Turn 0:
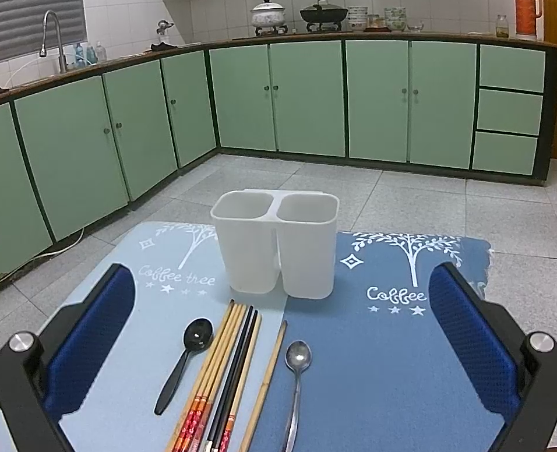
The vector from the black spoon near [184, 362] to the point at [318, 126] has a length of 1.862m.
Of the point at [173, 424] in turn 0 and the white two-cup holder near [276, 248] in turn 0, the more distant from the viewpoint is the white two-cup holder near [276, 248] in turn 0.
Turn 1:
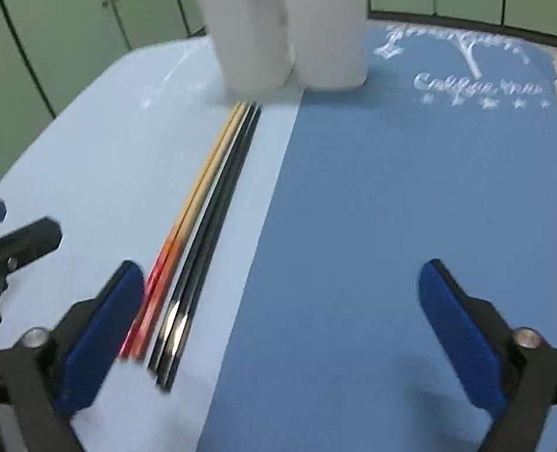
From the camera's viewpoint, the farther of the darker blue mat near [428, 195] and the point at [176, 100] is the point at [176, 100].
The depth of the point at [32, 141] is 1.224m.
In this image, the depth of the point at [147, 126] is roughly 0.321m.
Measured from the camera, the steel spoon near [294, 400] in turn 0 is 0.334m away.
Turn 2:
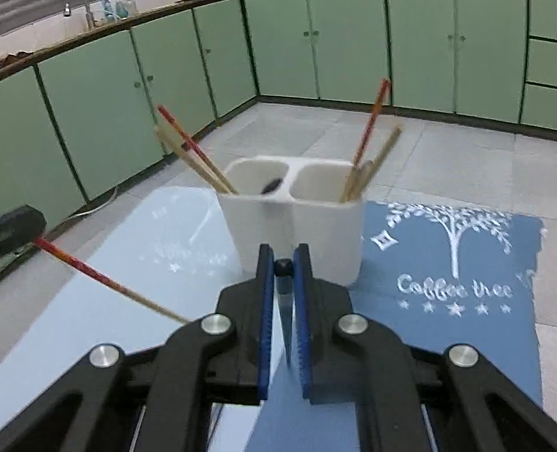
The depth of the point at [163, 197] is 0.586m.
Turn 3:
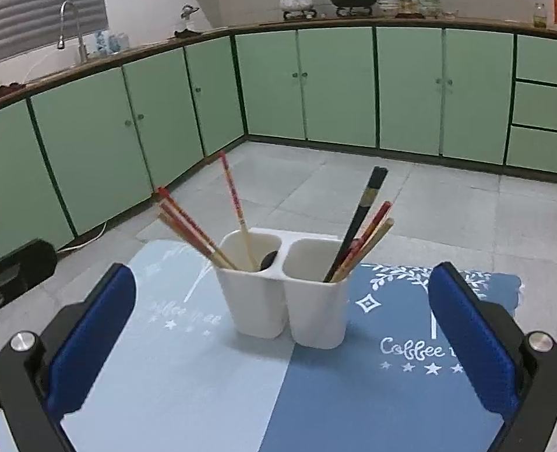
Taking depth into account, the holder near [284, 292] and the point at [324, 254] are 0.065m apart.
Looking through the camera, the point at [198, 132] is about 2.002m away.
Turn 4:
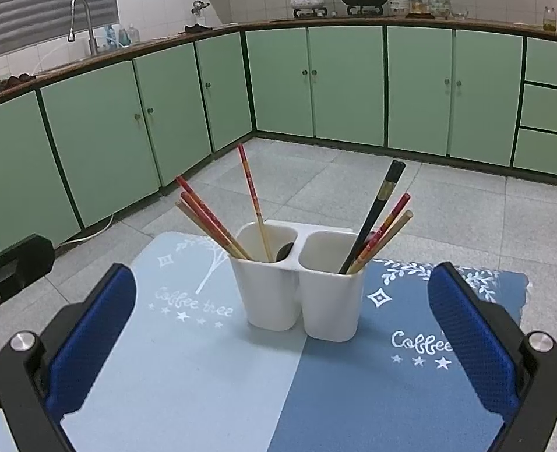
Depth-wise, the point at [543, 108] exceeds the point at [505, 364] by 1.241m.
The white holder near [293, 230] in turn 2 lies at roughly 0.356m from the camera.
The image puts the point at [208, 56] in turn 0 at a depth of 2.125m.
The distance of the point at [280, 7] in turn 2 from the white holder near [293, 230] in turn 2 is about 1.926m.
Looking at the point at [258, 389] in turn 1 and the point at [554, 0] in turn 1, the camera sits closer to the point at [258, 389] in turn 1.
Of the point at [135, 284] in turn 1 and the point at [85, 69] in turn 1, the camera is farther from the point at [85, 69] in turn 1.
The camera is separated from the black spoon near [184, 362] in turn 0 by 0.376m.
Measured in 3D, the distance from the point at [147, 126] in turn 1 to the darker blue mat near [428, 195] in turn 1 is 0.259m.
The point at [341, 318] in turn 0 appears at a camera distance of 0.427m.
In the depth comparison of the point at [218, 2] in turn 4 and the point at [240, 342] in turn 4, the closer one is the point at [240, 342] in turn 4.
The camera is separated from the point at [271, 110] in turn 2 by 2.197m.
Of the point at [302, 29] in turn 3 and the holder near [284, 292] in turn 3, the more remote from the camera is the point at [302, 29] in turn 3.
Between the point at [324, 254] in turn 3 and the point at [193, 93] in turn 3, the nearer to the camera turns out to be the point at [324, 254] in turn 3.
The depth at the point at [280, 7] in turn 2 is 1.804m.
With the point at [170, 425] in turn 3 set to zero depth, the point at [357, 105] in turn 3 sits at 1.523m.
